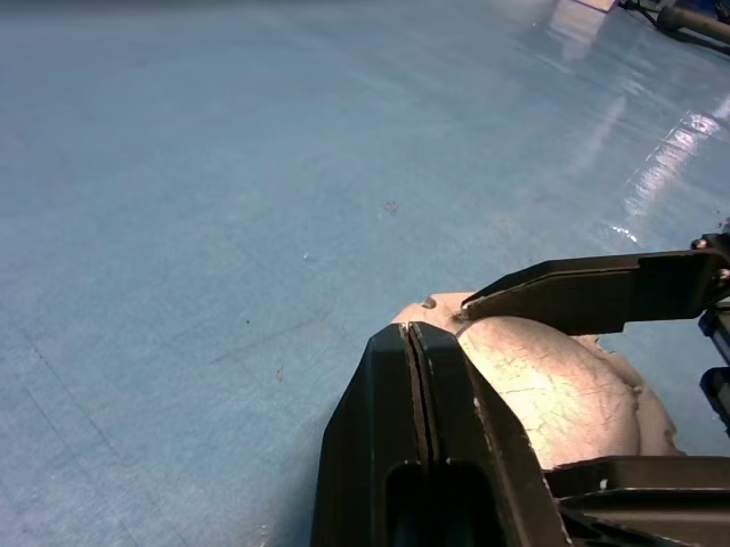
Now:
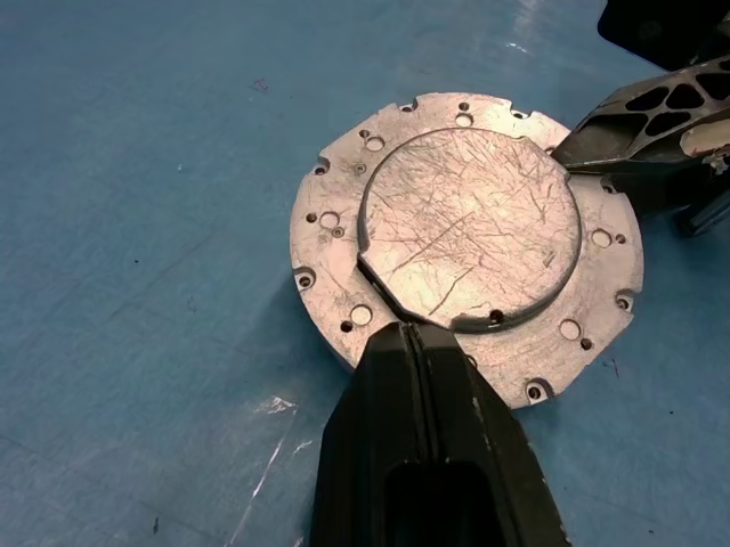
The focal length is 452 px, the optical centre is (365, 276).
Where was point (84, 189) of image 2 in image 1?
[228, 250]
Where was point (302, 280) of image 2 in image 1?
hidden
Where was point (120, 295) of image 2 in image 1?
[226, 346]
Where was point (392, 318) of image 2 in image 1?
hidden
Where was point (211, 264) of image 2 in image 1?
[306, 345]
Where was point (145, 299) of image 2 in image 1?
[244, 356]
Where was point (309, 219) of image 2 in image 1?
hidden
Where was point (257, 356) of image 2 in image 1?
[319, 440]
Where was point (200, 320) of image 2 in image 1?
[282, 391]
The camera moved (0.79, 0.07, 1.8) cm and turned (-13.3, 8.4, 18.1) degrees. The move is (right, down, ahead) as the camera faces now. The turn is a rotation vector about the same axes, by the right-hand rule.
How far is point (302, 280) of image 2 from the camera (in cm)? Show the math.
Match in image 1: hidden, so can't triangulate
Depth by eye ≈ 11.4 cm
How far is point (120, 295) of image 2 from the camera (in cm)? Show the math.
Match in image 1: (226, 346)
Lens distortion: small
With the camera's turn undone = (226, 346) rotated by (13.3, -8.4, -18.1) degrees = (168, 295)
Parallax in x = 168 − 120 = 48 px
Pixels from centre = 168 − 365 = -197 px
Depth = (focal length × move right − pixels from centre × move ahead) / parallax = (452 × 0.79 − (-197) × 1.8) / 48 = (357.08 − (-354.6)) / 48 = 711.68 / 48 = 14.8 cm
